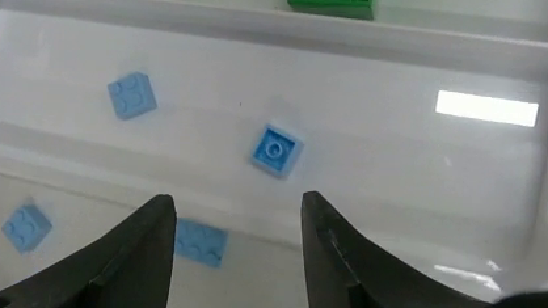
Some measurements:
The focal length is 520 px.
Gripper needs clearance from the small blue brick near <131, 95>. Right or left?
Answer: right
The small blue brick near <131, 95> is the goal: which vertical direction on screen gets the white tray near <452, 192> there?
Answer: up
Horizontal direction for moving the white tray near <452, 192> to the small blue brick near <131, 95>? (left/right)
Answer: left
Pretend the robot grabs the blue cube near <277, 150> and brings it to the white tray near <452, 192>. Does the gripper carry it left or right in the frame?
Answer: right
